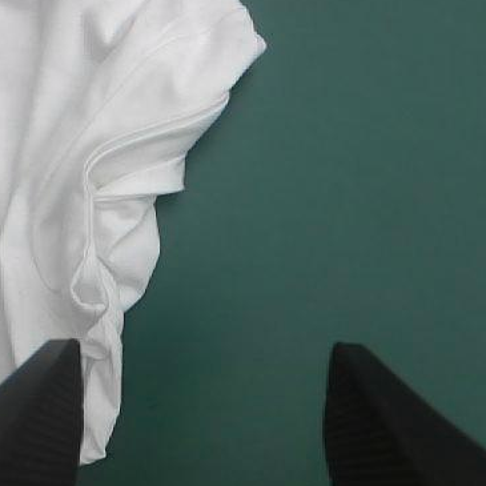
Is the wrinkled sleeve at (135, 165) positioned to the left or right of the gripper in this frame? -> left
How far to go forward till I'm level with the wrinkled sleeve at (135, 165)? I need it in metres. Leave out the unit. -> 0.194
